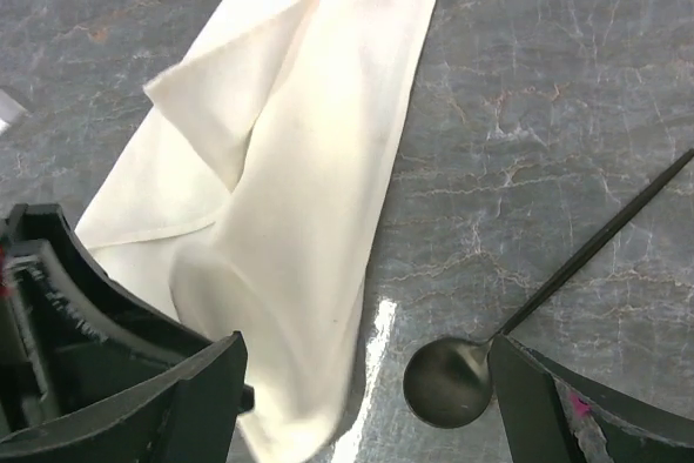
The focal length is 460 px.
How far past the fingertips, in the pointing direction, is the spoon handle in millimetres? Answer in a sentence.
Along the gripper's pointing direction, the spoon handle lies ahead of the fingertips by 107mm.
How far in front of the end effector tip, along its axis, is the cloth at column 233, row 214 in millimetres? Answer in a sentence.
The cloth at column 233, row 214 lies ahead of the gripper tips, along the gripper axis, by 162mm.
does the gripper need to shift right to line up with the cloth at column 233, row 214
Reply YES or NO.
NO
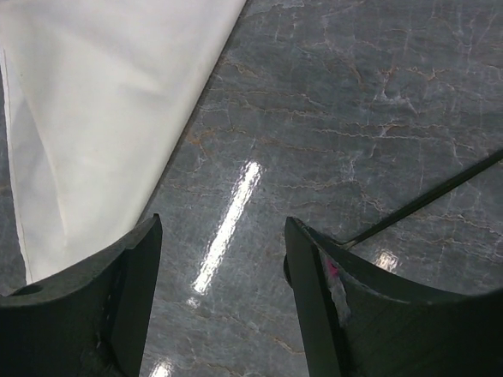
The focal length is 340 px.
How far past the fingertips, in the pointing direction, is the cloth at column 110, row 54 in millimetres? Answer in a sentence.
Along the gripper's pointing direction, the cloth lies ahead of the fingertips by 280mm.
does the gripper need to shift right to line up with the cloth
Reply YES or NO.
NO
